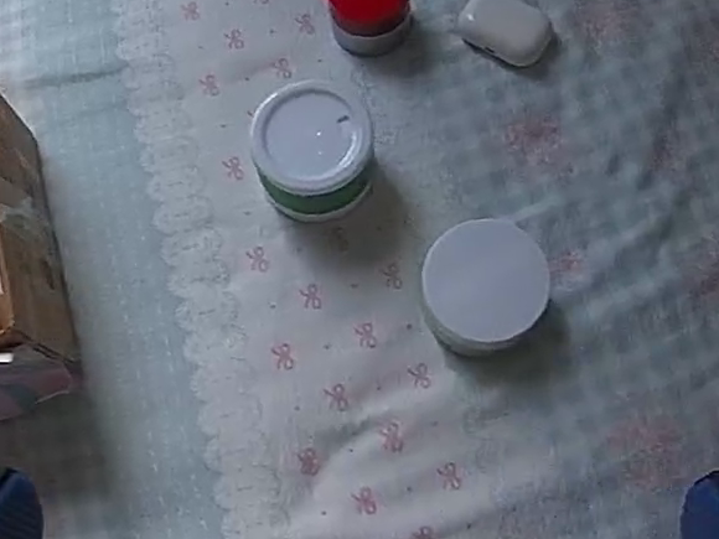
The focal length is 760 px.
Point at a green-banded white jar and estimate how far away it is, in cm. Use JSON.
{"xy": [314, 146], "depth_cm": 41.4}
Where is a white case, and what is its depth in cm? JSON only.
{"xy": [505, 26], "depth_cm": 46.9}
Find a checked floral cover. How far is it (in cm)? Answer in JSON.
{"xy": [304, 529], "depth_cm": 39.7}
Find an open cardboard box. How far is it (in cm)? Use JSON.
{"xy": [19, 184], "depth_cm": 40.8}
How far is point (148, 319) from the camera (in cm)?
44.2
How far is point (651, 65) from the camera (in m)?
0.469
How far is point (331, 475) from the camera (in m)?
0.408
